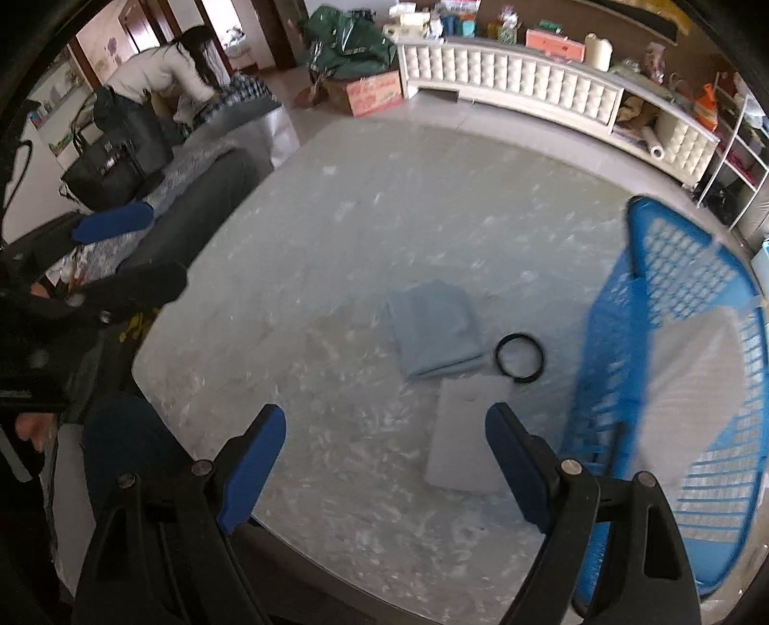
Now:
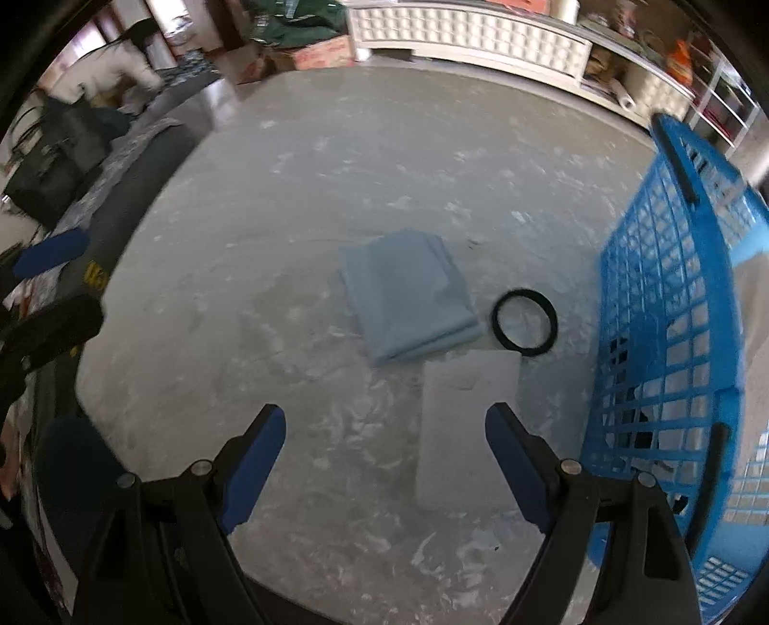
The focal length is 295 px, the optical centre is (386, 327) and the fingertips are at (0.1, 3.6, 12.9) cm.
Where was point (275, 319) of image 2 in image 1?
[334, 338]
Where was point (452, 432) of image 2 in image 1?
[458, 433]
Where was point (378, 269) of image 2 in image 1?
[416, 311]
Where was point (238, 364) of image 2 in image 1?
[300, 368]
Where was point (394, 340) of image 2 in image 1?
[423, 362]
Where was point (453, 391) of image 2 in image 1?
[461, 401]
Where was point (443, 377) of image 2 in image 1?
[455, 391]
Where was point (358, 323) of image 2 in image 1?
[398, 348]
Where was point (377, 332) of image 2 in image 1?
[411, 356]
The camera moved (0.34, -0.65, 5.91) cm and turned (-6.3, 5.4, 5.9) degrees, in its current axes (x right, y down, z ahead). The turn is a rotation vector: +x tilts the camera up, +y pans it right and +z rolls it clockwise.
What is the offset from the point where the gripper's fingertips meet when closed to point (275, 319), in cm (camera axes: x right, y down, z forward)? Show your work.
Same point in image 1: (334, 338)
Lens distortion: too large to triangulate
Estimated depth ≈ 16.9 cm
Right of the camera ≈ -6.7 cm
Down from the camera ≈ -0.5 cm
From the fingertips = (right, down, depth) − fingertips = (-6.7, -0.5, 16.9) − (0.1, 3.6, 12.9) = (-6.8, -4.1, 4.0) cm
Would closing now pinch that exact spot? no
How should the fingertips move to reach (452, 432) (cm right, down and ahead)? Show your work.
Same point in image 1: (458, 433)
Lens distortion: small
Without the rotation = (458, 433) rotated by (6.3, -5.4, -5.9) degrees = (436, 390)
Shift in y = 390 − 432 = -42 px
Pixels from centre = 390 − 327 = 63 px
Depth = (focal length × move down − pixels from centre × move ahead) / shift = (295 × (-0.65) − 63 × 5.91) / (-42) = (-191.75 − 372.33) / (-42) = -564.08 / (-42) = 13.4 cm
Right of the camera ≈ 3.2 cm
Down from the camera ≈ 5.1 cm
From the fingertips = (right, down, depth) − fingertips = (3.2, 5.1, 13.4) − (0.1, 3.6, 12.9) = (3.1, 1.5, 0.5) cm
Would closing now pinch that exact spot? maybe
